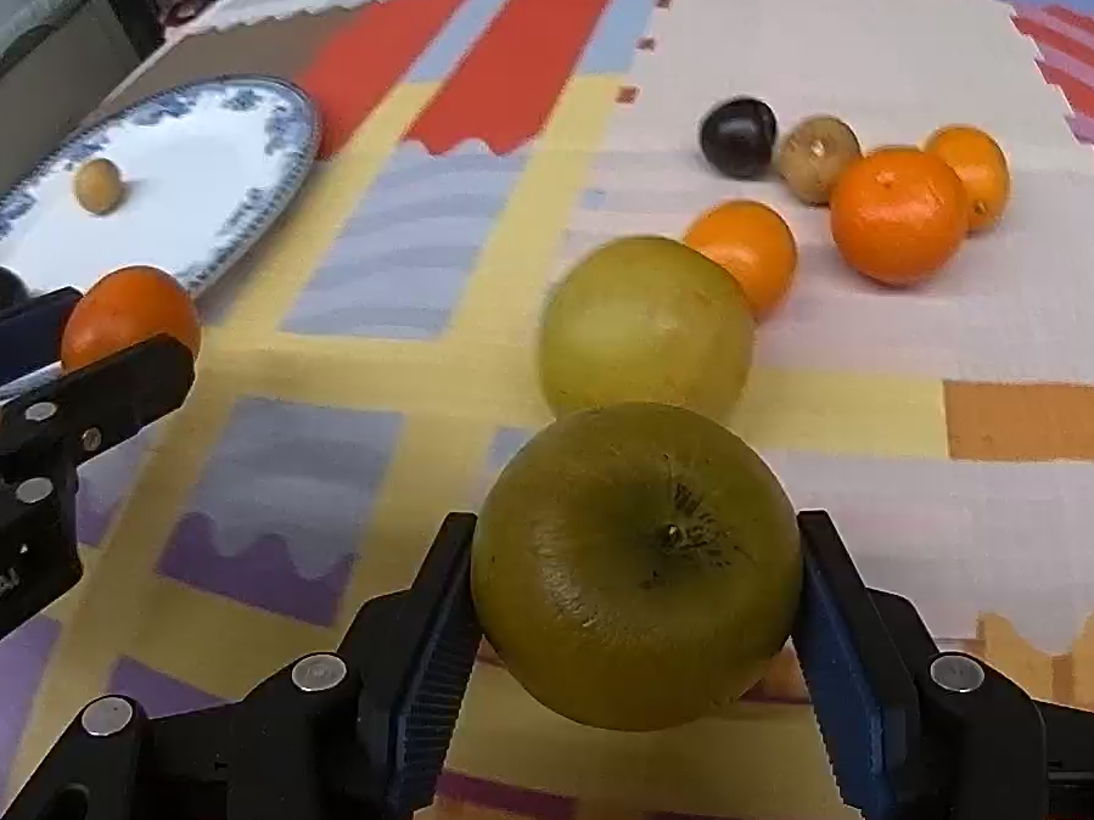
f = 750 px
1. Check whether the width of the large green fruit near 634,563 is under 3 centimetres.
No
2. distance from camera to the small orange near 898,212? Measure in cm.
18.9 centimetres
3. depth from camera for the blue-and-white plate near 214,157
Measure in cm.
29.5 centimetres
